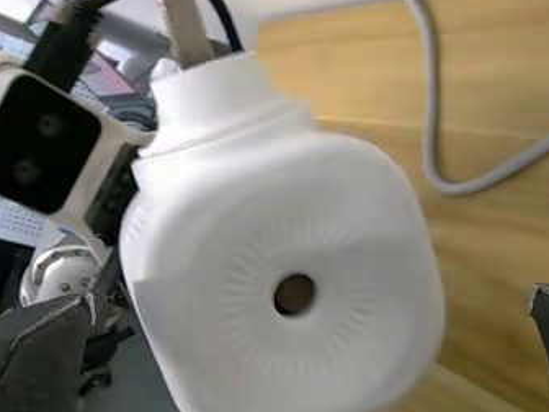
measured depth of the surface at 75,355: 0.09 m
lens-to-surface at 190,10 distance: 0.16 m
direct distance the surface at 432,316–the surface at 75,355: 0.07 m
sensor-to-surface at 244,286 distance: 0.12 m
direct distance the surface at 244,286–the surface at 190,10: 0.08 m
sensor-to-surface at 432,316 distance: 0.12 m
the surface at 234,76 depth (from camera): 0.12 m
camera depth of the surface at 319,260: 0.12 m
